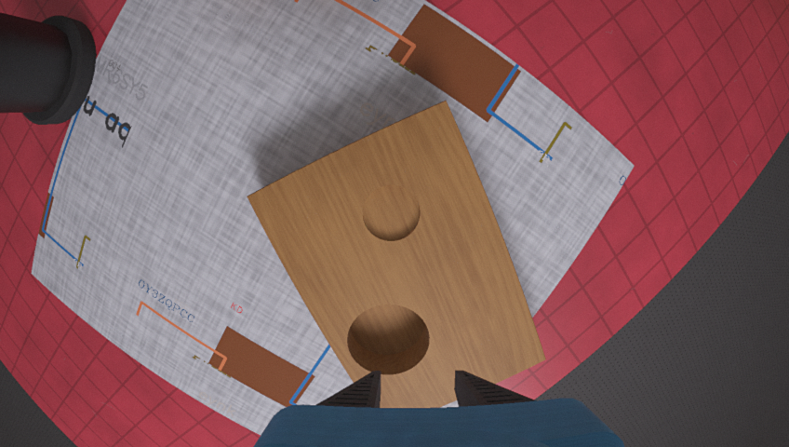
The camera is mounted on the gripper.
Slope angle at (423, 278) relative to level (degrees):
0
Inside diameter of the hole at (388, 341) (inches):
2.2
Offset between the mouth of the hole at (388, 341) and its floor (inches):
1.1
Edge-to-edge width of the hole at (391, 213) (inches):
1.3
